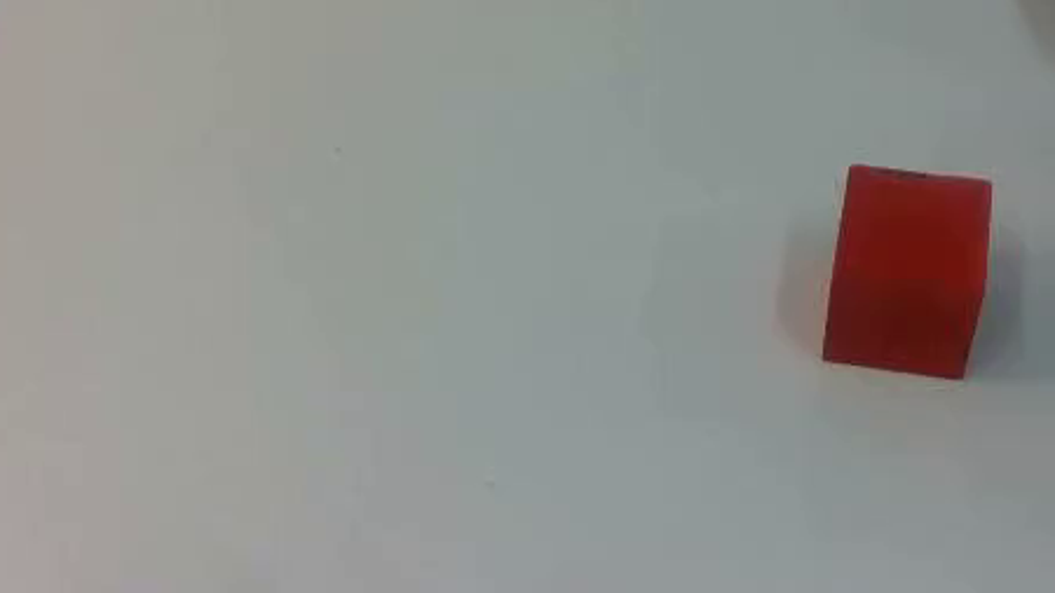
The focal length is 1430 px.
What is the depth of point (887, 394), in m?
0.486
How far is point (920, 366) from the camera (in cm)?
48.7
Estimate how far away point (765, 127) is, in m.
0.572
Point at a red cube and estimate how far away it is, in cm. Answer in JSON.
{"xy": [906, 270], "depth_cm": 45.9}
